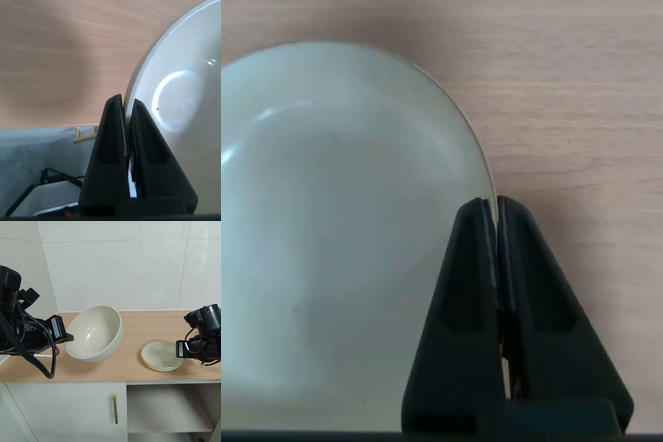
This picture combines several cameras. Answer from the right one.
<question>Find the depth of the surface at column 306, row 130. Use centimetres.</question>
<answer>about 18 centimetres</answer>
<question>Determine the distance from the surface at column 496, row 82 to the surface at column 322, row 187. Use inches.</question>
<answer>about 3 inches</answer>
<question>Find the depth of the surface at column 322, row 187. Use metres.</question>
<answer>about 0.17 metres</answer>
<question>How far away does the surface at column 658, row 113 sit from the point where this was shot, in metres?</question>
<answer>about 0.15 metres</answer>
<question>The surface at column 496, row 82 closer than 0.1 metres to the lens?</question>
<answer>no</answer>
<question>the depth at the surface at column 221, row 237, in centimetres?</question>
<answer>about 18 centimetres</answer>
